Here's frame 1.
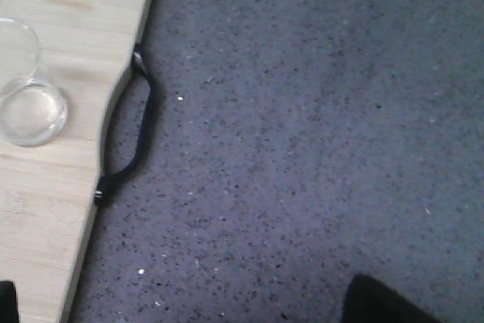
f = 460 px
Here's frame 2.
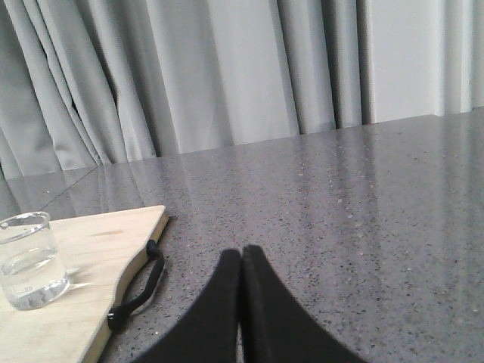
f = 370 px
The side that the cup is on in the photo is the left.
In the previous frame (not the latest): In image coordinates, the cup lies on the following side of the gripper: left.
